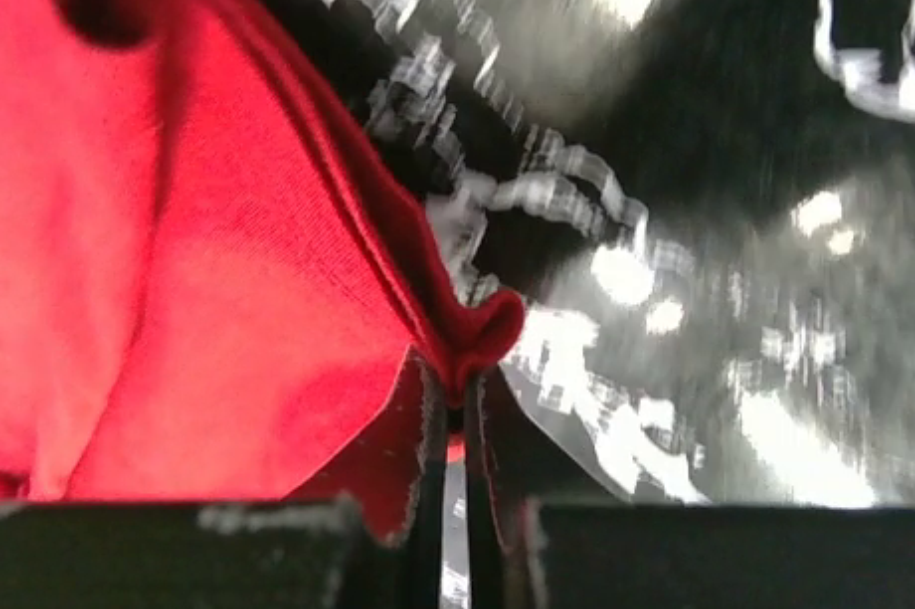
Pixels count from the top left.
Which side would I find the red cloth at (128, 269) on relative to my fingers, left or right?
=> Going by the photo, left.
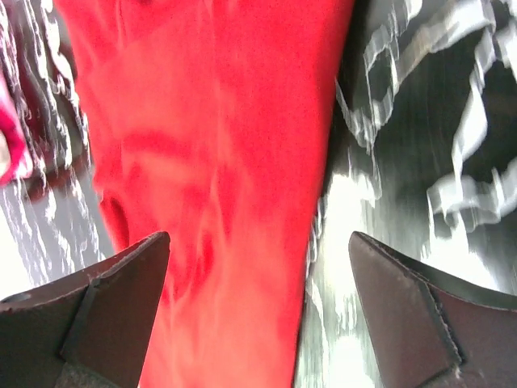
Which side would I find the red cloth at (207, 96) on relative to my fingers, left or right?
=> Going by the photo, left.
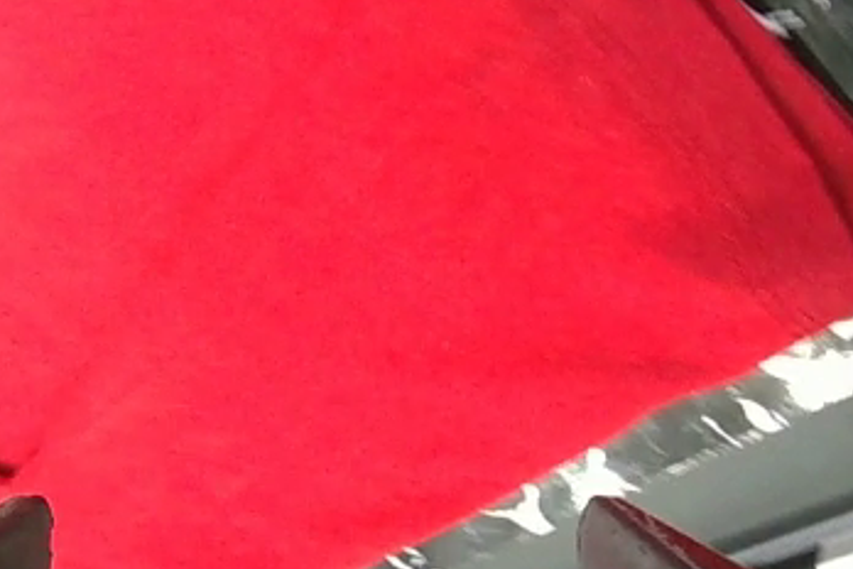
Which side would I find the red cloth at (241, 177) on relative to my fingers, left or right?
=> Going by the photo, left.
